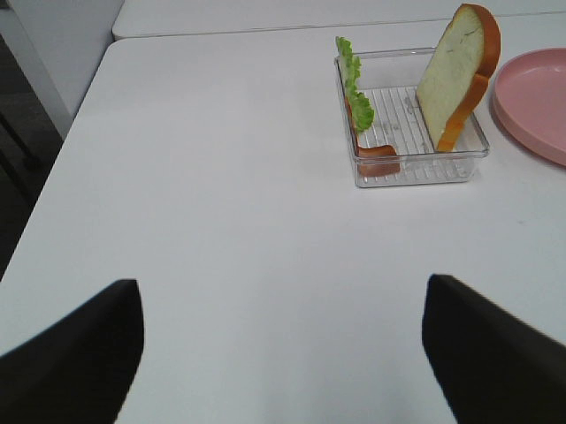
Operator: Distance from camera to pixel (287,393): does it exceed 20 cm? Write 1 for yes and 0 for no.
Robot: 1
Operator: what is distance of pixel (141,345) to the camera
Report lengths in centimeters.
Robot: 12.0
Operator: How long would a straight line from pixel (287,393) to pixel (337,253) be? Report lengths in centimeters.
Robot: 13.5
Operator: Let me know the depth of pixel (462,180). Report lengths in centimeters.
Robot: 46.8
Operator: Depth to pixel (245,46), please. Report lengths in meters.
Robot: 0.668
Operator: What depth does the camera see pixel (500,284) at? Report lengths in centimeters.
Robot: 39.0
